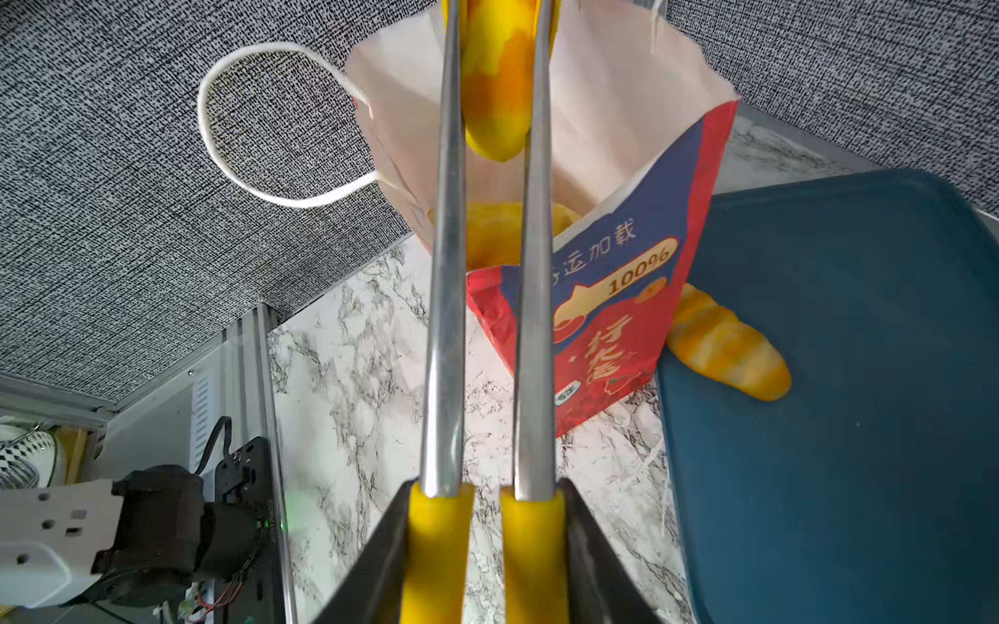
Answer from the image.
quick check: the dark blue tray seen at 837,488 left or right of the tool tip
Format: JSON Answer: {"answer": "right"}
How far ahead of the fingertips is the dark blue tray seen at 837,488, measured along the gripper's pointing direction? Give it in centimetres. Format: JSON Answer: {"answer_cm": 11.1}
